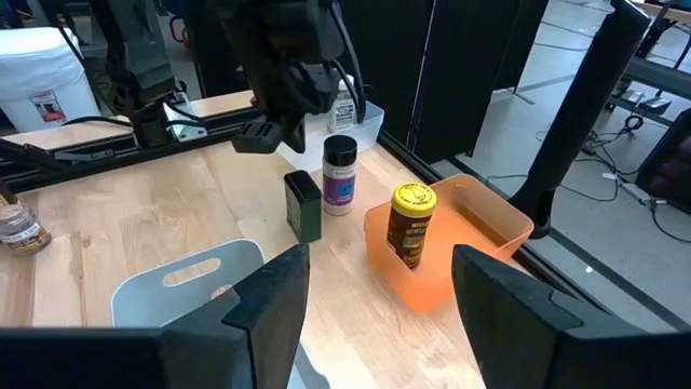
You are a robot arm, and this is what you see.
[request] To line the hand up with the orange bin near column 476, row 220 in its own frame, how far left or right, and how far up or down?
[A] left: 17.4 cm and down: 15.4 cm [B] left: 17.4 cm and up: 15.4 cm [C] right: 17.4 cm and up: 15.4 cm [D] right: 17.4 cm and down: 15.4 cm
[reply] [D] right: 17.4 cm and down: 15.4 cm
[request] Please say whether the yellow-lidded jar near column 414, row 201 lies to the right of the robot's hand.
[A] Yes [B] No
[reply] [A] Yes
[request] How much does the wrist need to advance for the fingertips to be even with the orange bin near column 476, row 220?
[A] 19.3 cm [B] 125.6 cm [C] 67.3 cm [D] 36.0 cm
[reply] [D] 36.0 cm
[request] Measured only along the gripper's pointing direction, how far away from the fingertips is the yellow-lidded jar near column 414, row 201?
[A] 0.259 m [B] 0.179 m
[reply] [A] 0.259 m
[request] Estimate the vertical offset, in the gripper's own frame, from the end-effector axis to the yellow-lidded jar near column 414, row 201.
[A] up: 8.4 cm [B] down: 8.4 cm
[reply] [B] down: 8.4 cm
